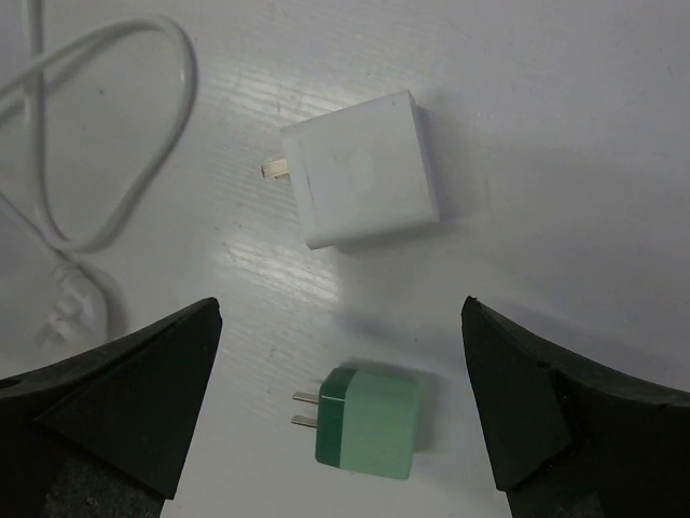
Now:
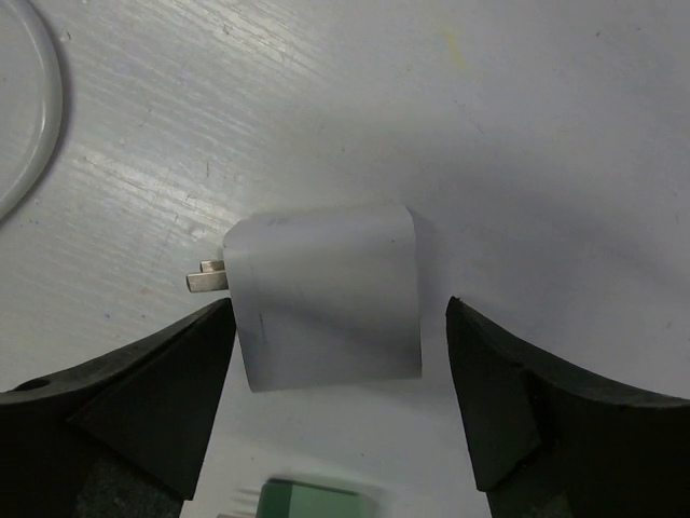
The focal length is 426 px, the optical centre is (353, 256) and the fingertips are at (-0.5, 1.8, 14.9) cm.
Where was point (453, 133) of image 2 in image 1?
[448, 43]
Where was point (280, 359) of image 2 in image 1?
[324, 213]
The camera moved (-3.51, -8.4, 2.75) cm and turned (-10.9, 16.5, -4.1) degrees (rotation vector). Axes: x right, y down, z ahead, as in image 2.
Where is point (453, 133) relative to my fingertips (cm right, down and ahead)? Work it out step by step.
In image 1: (448, 43)
Lens distortion: small
With the camera's turn undone = (448, 43) rotated by (10.9, -16.5, 4.1) degrees = (347, -58)
Parallax in y = -58 - 133 = -191 px
Pixels from centre = -58 - 256 = -314 px
Depth = (focal length * move down - pixels from centre * move ahead) / parallax = (426 * (-8.4) - (-314) * 2.75) / (-191) = (-3578.4 - (-863.5)) / (-191) = -2714.9 / (-191) = 14.2 cm
Right of the camera = (x - centre x) * depth / focal length = (453 - 353) * 14.2 / 426 = 3.3 cm
Down from the camera = (y - centre y) * depth / focal length = (133 - 256) * 14.2 / 426 = -4.1 cm
From the fingertips = (right, down, depth) - fingertips = (3.3, -4.1, 14.2) - (-0.5, 1.8, 14.9) = (3.8, -5.9, -0.7) cm
Between the fingers? no
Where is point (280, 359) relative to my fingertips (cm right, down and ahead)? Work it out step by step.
In image 1: (324, 213)
Lens distortion: small
With the camera's turn undone = (324, 213) rotated by (10.9, -16.5, 4.1) degrees = (197, 115)
Parallax in y = 115 - 359 = -244 px
Pixels from centre = 115 - 256 = -141 px
Depth = (focal length * move down - pixels from centre * move ahead) / parallax = (426 * (-8.4) - (-141) * 2.75) / (-244) = (-3578.4 - (-387.75)) / (-244) = -3190.65 / (-244) = 13.1 cm
Right of the camera = (x - centre x) * depth / focal length = (280 - 353) * 13.1 / 426 = -2.2 cm
Down from the camera = (y - centre y) * depth / focal length = (359 - 256) * 13.1 / 426 = 3.2 cm
From the fingertips = (right, down, depth) - fingertips = (-2.2, 3.2, 13.1) - (-0.5, 1.8, 14.9) = (-1.7, 1.4, -1.8) cm
Between the fingers? yes
